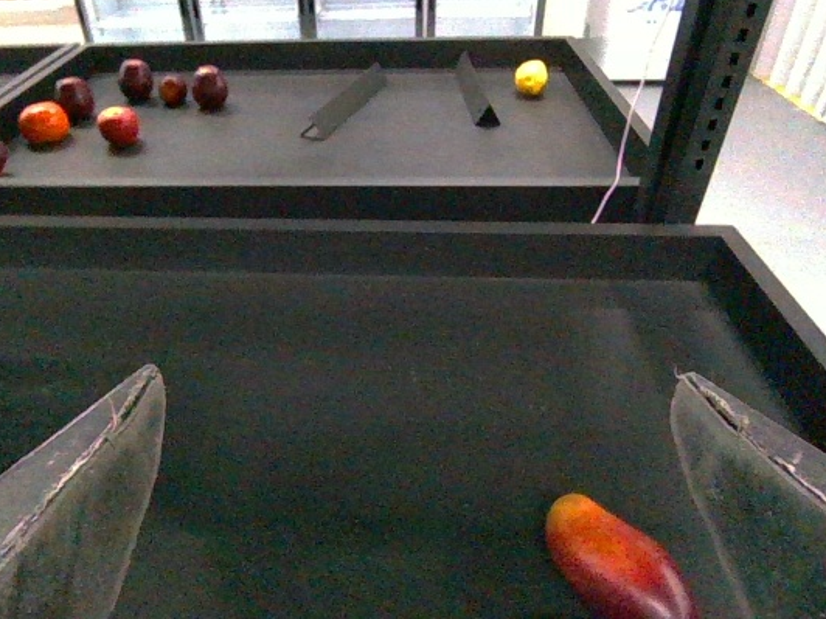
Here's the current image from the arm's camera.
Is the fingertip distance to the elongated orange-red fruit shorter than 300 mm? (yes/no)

No

